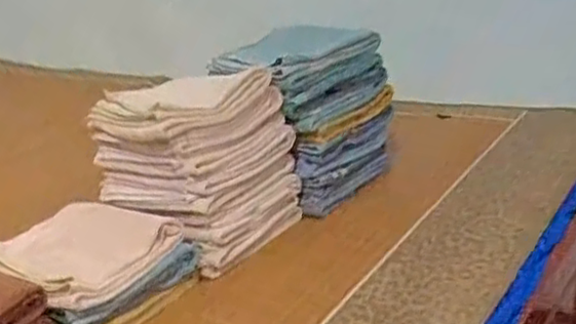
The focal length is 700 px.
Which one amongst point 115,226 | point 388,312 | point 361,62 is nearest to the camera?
point 388,312

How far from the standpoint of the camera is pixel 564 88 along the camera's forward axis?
3.405 ft

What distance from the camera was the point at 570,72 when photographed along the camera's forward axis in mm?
988

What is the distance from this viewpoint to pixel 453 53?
2.946 feet

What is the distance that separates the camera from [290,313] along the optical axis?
2.366ft

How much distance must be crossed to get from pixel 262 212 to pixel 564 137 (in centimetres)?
48.4

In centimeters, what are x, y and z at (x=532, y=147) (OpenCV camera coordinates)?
(34.3, -2.1, 99.9)

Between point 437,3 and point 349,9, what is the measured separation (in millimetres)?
95

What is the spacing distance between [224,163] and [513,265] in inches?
12.98

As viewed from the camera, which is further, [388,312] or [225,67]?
[225,67]

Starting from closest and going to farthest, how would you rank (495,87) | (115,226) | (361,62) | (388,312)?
(388,312)
(115,226)
(361,62)
(495,87)

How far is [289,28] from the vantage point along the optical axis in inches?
35.90

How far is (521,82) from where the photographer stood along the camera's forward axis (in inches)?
40.07

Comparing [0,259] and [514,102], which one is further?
[514,102]

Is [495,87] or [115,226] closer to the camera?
[115,226]

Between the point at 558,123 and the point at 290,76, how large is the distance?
464mm

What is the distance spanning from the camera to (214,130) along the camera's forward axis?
2.477 ft

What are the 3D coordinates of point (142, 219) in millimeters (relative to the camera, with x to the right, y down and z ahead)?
(-162, 64, 772)

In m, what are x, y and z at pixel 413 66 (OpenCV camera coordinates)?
(0.167, -0.128, 0.950)

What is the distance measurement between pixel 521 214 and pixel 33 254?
553mm

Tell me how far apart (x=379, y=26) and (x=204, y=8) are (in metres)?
0.452

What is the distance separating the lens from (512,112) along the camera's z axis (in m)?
1.090

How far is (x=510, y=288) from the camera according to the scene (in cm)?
73.2
